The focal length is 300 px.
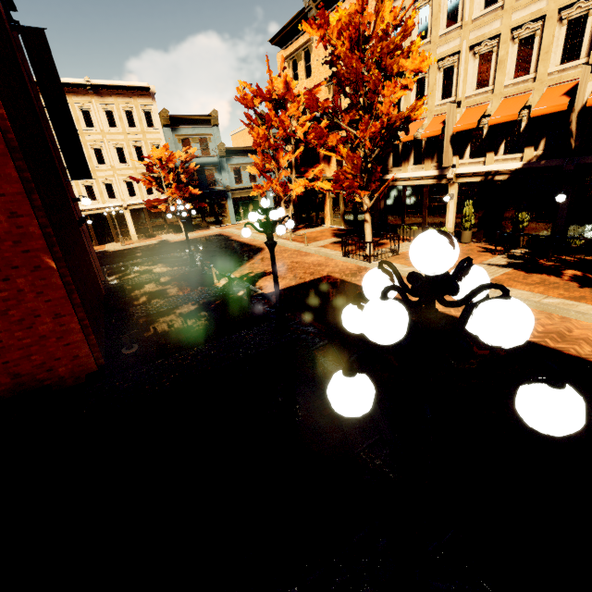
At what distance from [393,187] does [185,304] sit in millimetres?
15432

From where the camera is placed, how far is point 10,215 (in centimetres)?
609

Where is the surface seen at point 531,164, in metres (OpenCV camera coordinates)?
(10.26, -5.75, 12.91)

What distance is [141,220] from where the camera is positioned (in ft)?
99.0

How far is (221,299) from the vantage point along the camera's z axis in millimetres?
11648

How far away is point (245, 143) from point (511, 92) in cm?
3103

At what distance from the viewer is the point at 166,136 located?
28.8 meters

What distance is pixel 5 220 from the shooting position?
6070mm

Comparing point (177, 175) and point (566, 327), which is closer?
point (566, 327)

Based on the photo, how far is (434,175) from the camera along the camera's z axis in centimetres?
1659

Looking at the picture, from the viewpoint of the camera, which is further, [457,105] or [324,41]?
[457,105]

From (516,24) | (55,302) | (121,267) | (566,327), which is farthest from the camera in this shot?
(121,267)

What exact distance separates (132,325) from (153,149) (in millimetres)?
24706

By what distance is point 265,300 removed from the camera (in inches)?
434

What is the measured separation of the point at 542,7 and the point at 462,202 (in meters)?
7.60

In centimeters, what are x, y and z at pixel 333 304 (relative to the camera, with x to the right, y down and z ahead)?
(131, 31, 1035)

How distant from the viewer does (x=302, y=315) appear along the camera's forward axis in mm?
9398

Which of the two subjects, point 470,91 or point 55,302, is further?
point 470,91

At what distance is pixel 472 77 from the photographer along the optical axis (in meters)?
14.2

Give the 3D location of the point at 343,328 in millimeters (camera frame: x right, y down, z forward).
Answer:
(1393, 960, 8656)

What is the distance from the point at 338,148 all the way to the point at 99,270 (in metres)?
13.9

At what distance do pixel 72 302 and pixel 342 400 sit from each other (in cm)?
811

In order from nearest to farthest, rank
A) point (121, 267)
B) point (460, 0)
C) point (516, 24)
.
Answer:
point (516, 24), point (460, 0), point (121, 267)
